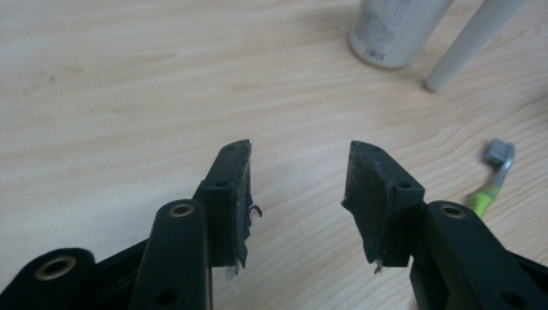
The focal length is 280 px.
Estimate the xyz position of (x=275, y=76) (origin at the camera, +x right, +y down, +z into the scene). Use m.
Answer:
(0.002, -0.069, 0.245)

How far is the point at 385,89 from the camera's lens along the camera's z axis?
257mm

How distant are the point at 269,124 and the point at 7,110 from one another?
180 mm

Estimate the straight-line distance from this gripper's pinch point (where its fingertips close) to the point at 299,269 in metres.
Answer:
0.075

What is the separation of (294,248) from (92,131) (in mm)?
155

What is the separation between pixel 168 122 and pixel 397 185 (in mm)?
171

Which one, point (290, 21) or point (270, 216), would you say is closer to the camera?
point (270, 216)

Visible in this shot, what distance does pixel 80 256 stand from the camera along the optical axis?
2.27 inches

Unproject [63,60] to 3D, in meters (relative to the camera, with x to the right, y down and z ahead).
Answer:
(-0.167, -0.076, 0.221)

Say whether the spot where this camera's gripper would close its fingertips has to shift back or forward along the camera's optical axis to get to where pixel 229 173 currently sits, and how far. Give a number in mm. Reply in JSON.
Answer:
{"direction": "back", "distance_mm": 31}

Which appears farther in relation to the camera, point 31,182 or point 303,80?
point 303,80

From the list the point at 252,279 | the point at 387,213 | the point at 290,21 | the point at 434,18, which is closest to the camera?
the point at 387,213

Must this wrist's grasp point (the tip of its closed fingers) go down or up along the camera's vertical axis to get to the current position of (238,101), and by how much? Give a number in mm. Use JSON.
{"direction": "up", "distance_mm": 50}

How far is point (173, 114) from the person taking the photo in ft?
0.680

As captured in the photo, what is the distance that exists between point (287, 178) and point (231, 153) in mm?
100

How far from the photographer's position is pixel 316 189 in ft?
0.625

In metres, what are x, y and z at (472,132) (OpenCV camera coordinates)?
(0.174, -0.020, 0.244)

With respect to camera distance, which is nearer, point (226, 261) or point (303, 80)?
point (226, 261)

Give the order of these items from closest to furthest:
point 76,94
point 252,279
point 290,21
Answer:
point 252,279, point 76,94, point 290,21

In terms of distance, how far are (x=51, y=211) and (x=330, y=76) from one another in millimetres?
228

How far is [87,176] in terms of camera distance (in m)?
0.172

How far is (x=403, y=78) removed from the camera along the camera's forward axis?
27.1 centimetres

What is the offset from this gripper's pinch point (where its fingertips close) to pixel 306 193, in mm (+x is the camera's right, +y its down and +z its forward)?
(12, 18, 74)

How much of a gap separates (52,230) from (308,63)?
227 mm

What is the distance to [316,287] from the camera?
0.514 ft

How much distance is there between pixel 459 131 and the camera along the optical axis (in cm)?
24.2

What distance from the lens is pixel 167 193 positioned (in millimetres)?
174
